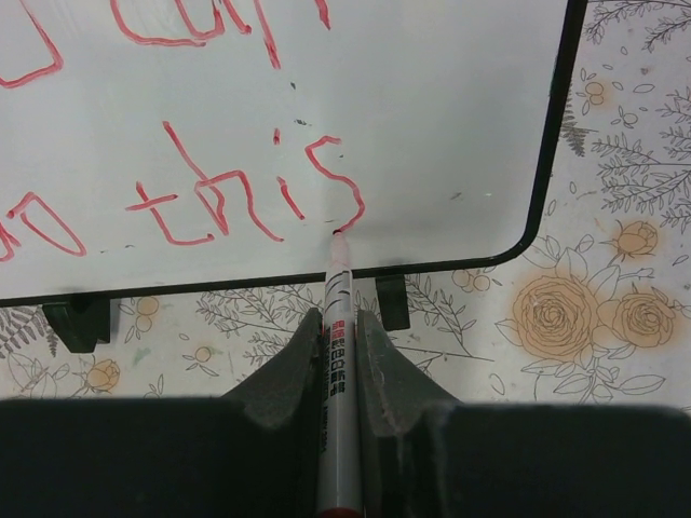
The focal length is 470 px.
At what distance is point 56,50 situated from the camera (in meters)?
0.147

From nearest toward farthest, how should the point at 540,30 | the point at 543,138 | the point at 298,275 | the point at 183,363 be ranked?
the point at 540,30
the point at 543,138
the point at 298,275
the point at 183,363

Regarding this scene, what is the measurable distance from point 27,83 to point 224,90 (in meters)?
0.067

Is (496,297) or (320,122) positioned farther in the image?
(496,297)

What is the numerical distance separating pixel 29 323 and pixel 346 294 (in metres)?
0.211

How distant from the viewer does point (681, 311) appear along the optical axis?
0.219 m

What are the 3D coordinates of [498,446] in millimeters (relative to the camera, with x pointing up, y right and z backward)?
(-13, 11, -32)

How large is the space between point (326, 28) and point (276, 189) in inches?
2.47

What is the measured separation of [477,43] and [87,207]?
160 mm

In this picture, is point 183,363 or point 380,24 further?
point 183,363

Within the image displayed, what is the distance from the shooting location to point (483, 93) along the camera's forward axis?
0.489 ft

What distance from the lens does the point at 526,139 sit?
6.28 inches

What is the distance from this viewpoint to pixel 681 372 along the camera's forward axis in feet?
0.701

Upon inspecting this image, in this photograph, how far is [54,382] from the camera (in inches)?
9.98

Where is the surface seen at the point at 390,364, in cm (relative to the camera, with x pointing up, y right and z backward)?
(-2.2, 0.9, -9.9)

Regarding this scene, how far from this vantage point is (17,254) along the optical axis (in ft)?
0.698

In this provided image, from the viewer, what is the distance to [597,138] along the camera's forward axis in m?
0.242
